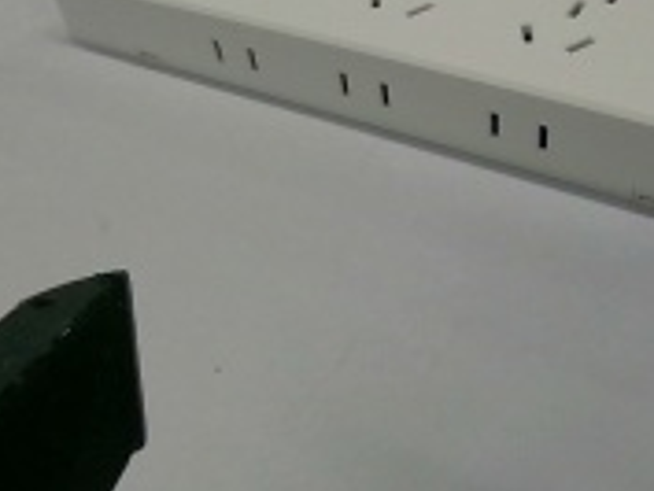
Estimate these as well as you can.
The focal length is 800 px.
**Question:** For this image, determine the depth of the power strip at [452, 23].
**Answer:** 8 in.

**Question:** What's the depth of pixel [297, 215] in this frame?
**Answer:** 8 in.

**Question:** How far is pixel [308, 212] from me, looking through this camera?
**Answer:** 8 in.

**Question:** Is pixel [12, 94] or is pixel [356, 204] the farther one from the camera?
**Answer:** Pixel [12, 94].

